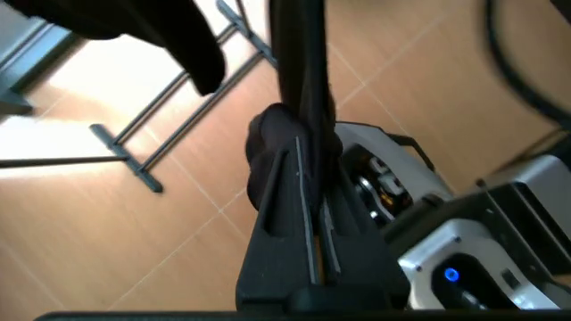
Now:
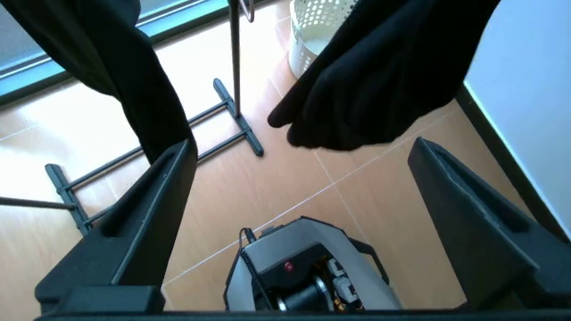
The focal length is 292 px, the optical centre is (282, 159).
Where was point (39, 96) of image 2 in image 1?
[60, 63]
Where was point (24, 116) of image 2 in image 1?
[55, 87]
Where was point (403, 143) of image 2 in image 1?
[437, 18]
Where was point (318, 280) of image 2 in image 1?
[363, 180]
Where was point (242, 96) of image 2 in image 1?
[248, 11]
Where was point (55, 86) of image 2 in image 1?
[69, 49]
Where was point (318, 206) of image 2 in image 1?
[352, 109]
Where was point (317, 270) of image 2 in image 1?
[359, 171]
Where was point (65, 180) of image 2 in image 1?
[111, 136]
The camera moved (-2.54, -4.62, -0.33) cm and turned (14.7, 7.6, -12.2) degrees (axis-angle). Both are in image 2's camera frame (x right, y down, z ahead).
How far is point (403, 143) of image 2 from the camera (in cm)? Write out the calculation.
In image 1: (437, 18)
Lens distortion: small
Corrected for the turn = (437, 18) rotated by (-14.7, -7.6, 12.2) degrees = (397, 134)
Shift in y = 134 − 143 = -9 px, too small to triangulate
Depth by eye ≈ 137.1 cm
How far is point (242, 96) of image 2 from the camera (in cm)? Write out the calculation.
In image 1: (248, 11)
Lens distortion: small
Corrected for the turn = (248, 11) rotated by (-14.7, -7.6, 12.2) degrees = (235, 87)
Shift in y = 87 − 96 = -9 px, too small to triangulate
Depth by eye ≈ 130.5 cm
